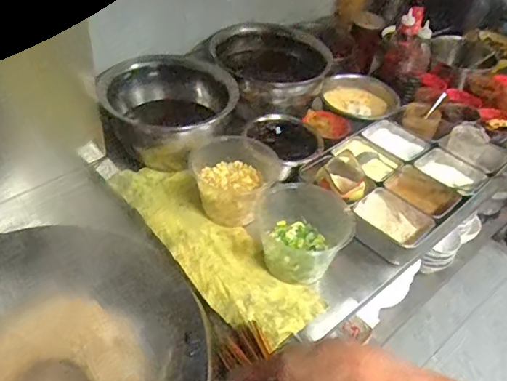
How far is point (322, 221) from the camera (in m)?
0.889
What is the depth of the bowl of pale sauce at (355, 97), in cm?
131.9
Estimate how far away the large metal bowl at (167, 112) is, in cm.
113.8
